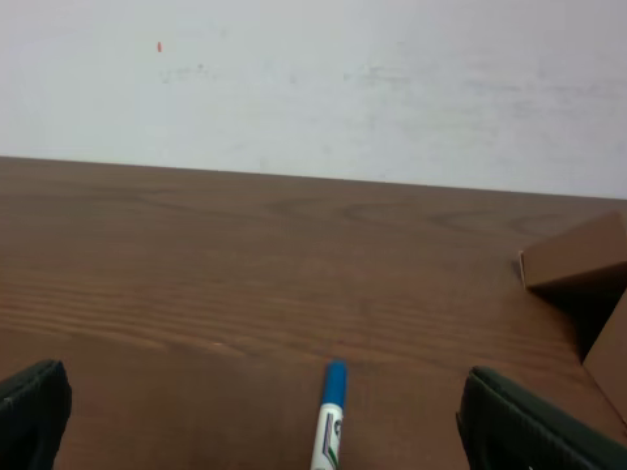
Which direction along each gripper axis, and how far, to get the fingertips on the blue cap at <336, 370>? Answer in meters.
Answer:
Right: 0.053 meters, down: 0.149 meters and forward: 0.162 meters.
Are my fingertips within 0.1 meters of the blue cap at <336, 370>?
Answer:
No.
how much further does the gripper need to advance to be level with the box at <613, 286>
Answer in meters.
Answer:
0.207 meters.
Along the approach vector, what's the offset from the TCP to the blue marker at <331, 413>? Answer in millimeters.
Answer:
120 millimeters.
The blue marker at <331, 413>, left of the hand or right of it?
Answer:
Right.
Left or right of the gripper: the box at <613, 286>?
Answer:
Right.
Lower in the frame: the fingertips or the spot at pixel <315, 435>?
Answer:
The spot at pixel <315, 435>.
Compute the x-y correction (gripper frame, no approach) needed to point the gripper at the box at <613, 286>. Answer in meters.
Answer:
Right: 0.273 meters and down: 0.107 meters.
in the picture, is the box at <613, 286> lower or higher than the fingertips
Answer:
Higher.
